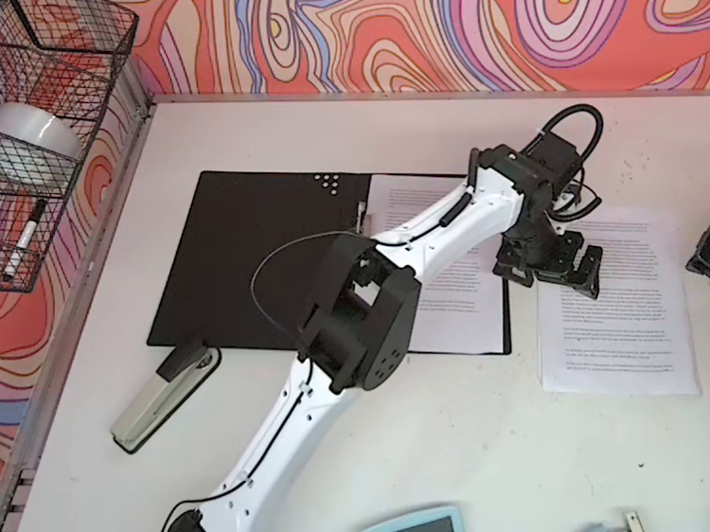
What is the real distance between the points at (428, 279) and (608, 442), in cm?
39.9
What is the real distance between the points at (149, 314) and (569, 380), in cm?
57.7
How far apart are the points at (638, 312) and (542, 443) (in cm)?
23.0
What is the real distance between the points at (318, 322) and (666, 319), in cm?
53.7
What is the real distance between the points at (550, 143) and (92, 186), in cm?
74.8
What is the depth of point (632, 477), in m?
0.828
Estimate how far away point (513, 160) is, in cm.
77.9
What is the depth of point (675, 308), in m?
0.981
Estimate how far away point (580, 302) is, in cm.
98.0
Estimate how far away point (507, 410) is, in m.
0.882
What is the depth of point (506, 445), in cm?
85.6
